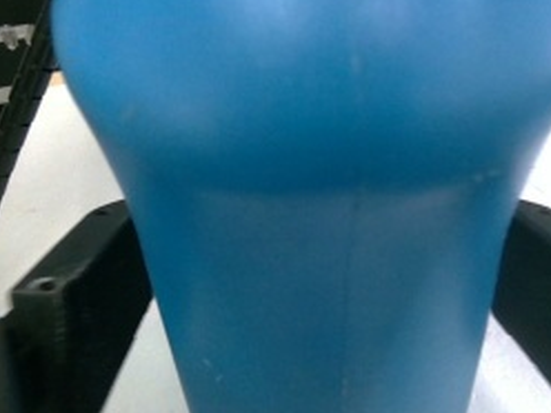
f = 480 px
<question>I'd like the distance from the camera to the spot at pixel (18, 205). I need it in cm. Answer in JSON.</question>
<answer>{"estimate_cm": 29}</answer>
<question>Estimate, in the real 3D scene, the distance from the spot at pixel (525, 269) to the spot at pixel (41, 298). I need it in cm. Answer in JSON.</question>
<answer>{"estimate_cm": 8}</answer>
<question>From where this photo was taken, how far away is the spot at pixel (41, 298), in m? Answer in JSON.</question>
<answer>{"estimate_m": 0.06}</answer>
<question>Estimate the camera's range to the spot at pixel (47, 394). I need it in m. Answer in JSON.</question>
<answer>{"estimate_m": 0.07}</answer>
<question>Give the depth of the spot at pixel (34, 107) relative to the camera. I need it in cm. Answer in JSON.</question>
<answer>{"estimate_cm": 16}</answer>
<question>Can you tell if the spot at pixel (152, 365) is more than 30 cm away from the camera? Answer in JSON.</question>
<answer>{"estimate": false}</answer>
